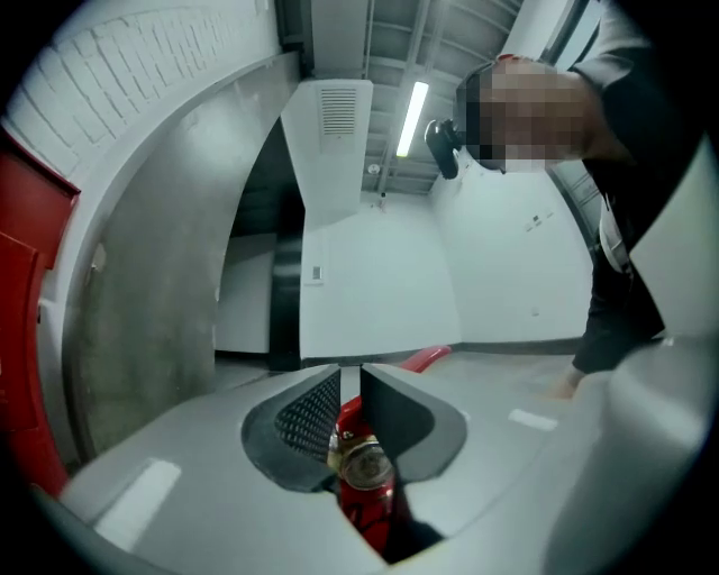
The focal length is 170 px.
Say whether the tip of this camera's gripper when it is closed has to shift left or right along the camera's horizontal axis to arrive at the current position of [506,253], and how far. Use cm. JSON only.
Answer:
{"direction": "right", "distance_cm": 182.4}

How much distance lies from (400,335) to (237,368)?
2.534 metres

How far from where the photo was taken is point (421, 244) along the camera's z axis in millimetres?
2955

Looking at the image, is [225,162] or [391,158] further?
[391,158]

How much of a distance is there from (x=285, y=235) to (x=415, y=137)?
8.899 ft

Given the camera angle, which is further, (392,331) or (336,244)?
(336,244)

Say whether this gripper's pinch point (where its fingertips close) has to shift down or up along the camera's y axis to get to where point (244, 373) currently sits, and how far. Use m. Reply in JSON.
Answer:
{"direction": "down", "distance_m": 1.128}

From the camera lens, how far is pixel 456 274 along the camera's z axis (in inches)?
105.59

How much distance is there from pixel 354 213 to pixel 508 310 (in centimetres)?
286.1

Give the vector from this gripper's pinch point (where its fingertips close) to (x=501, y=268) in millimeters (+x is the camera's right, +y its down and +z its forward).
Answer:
(1831, -246, 1621)

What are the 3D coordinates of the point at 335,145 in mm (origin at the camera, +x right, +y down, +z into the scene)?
(-238, -1726, 1751)

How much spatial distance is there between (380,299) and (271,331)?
171.8 centimetres

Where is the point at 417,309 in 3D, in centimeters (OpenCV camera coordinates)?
(100.2, 40.3, 260.4)

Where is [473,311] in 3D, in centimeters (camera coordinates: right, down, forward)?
(182.2, 42.1, 227.6)

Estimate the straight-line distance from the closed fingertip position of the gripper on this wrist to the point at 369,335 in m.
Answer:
2.447

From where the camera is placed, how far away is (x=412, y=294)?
2666 mm

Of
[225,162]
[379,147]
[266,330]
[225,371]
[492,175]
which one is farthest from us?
[266,330]

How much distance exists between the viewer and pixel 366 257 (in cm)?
279.1

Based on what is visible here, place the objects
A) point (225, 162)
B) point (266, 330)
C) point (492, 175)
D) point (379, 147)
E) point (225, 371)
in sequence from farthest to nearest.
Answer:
point (266, 330), point (379, 147), point (225, 371), point (492, 175), point (225, 162)

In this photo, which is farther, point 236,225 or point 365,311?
point 236,225

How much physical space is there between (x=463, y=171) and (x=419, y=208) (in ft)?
3.842

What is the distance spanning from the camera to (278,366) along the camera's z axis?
216.7cm

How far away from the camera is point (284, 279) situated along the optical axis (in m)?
2.556

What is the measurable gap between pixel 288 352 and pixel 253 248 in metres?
2.310

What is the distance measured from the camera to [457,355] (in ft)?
7.040

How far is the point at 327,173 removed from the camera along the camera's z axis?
7.102ft

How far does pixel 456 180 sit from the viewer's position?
2351 mm
